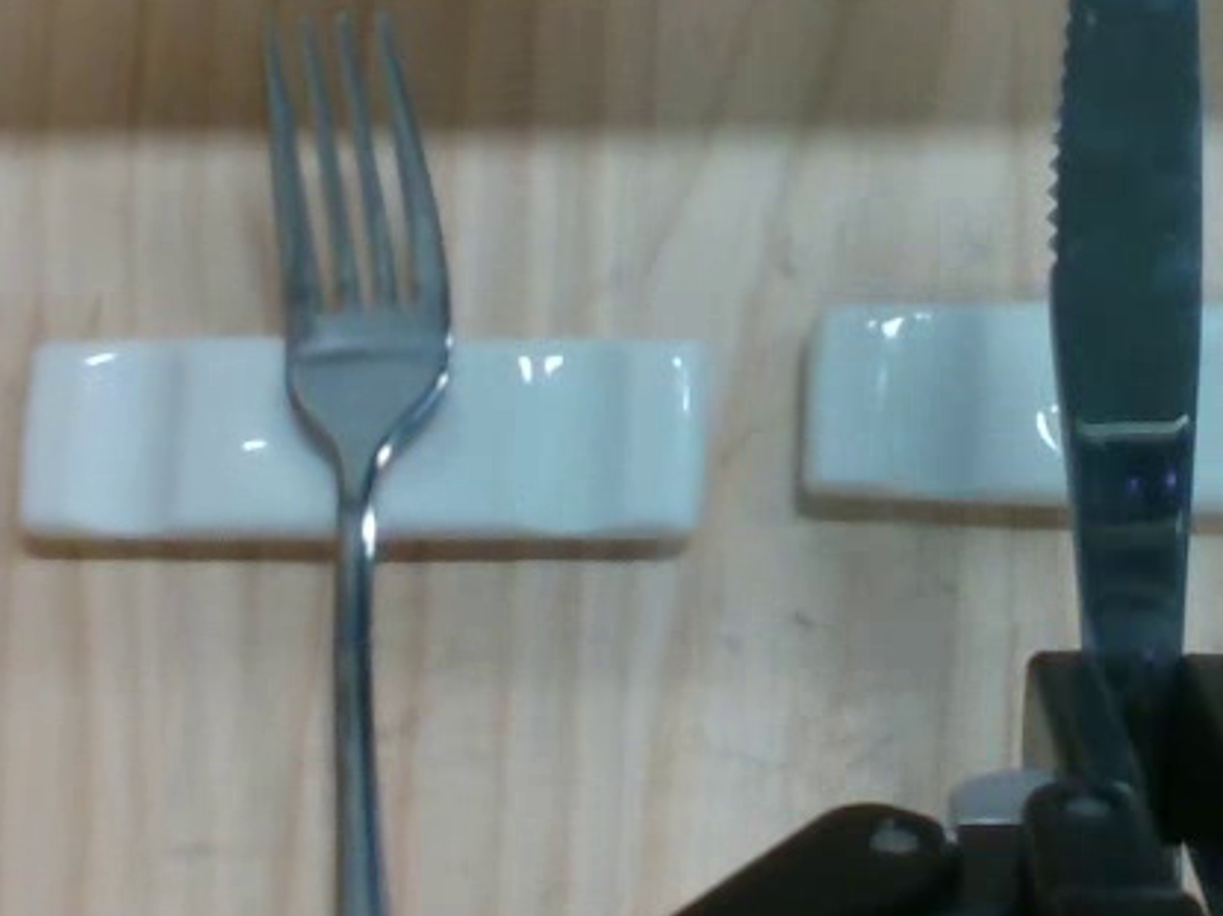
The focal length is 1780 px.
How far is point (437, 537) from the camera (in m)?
0.279
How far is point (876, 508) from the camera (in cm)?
28.0
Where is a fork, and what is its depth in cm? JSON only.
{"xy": [369, 322], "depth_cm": 28.2}
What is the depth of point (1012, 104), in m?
0.292
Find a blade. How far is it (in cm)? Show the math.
Pixel: (1124, 287)
Endpoints: (1056, 194), (1200, 194)
Apparent span = 1200 - 1056 = 144 px
Physical span ≈ 1.4 cm
Distance from the camera = focal length * physical span / apparent span = 1780 * 1.4 / 144 = 17.3 cm
